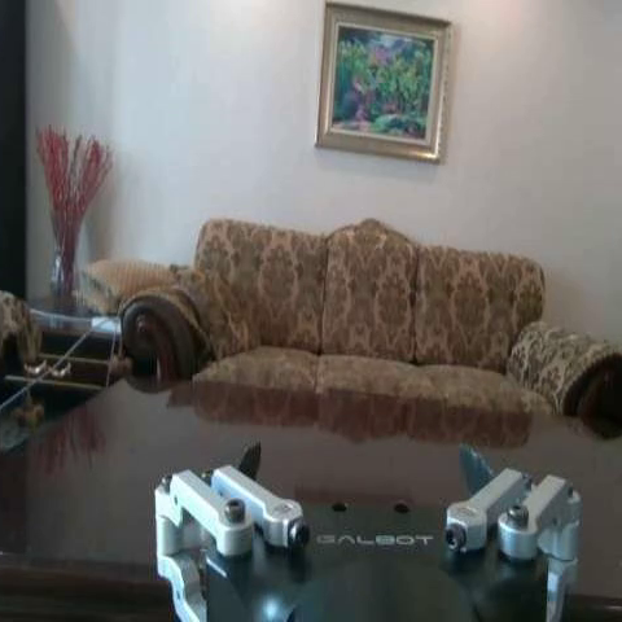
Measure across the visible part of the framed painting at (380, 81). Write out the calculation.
Actual size ≈ 78.9 cm
Edge pixels: (322, 78), (446, 86)
Size in the image = √((446 - 322)² + (86 - 78)²) = 124 px
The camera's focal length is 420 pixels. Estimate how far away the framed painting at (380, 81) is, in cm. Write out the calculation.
Depth = focal length × actual size / size in the image = 420 × 78.9 / 124 = 267.2 cm
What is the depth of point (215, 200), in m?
2.72
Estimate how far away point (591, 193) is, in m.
2.77
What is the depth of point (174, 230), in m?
2.72
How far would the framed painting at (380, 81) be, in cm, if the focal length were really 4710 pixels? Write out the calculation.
Depth = focal length × actual size / size in the image = 4710 × 78.9 / 124 = 2996.9 cm
